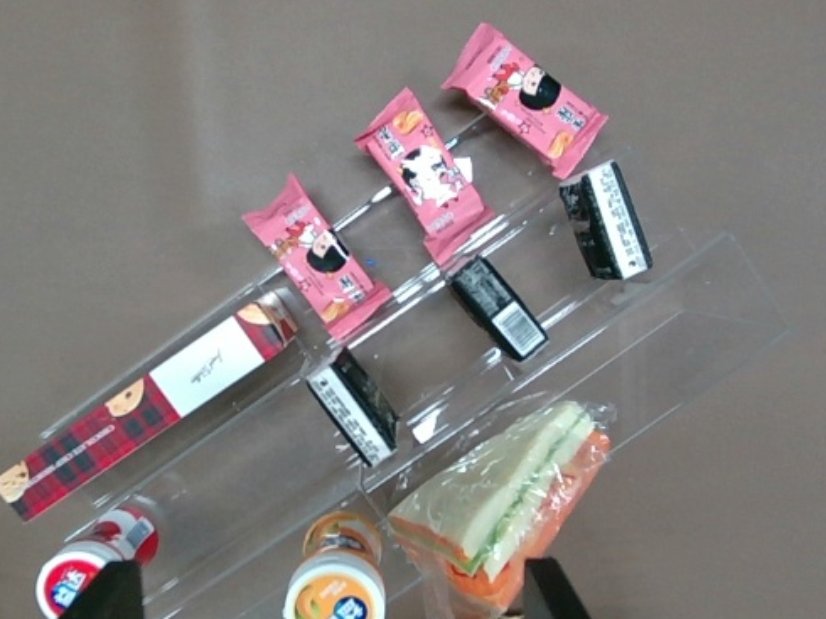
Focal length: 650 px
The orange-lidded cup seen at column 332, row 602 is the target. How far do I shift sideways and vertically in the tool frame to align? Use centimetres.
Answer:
Left by 1.7 centimetres, down by 11.3 centimetres.
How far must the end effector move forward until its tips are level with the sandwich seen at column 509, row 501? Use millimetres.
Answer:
191 millimetres.
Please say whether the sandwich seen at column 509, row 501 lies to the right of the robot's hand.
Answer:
Yep.
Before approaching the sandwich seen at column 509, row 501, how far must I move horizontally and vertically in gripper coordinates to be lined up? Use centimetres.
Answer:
Right by 7.9 centimetres, down by 5.8 centimetres.
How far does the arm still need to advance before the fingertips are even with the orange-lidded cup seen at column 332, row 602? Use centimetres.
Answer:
18.3 centimetres.
